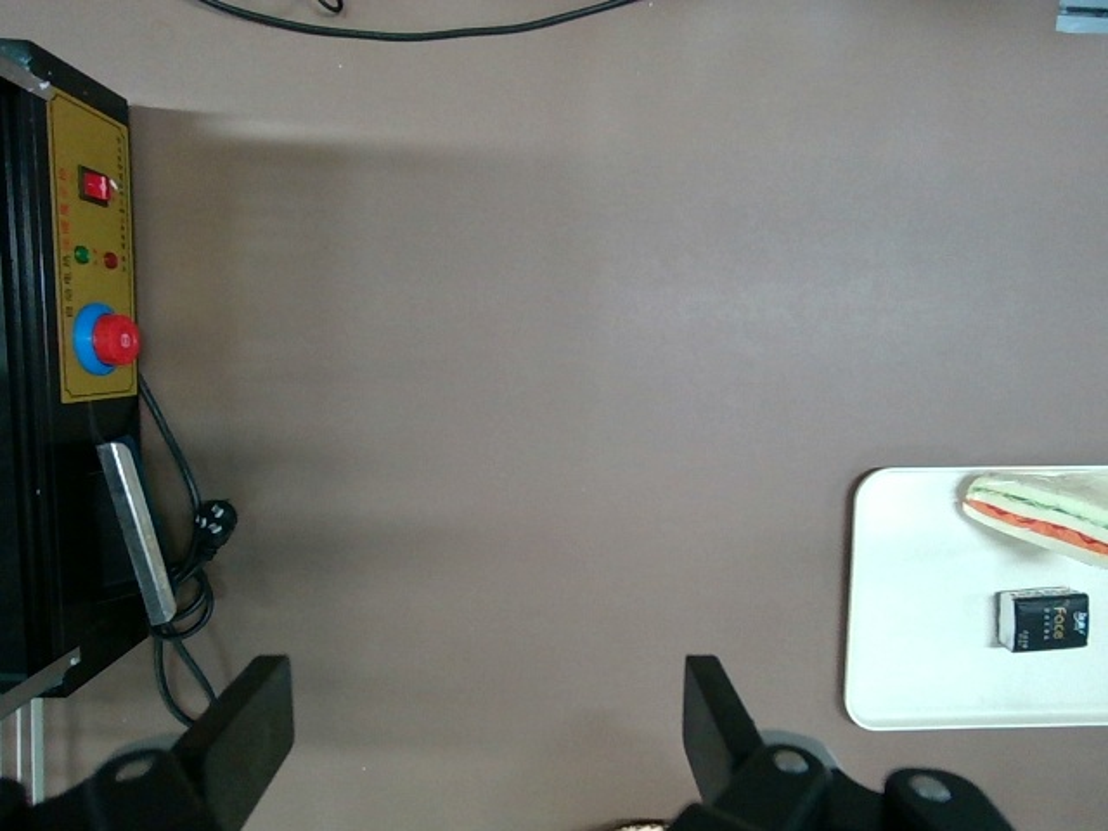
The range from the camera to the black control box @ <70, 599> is 46.8cm.
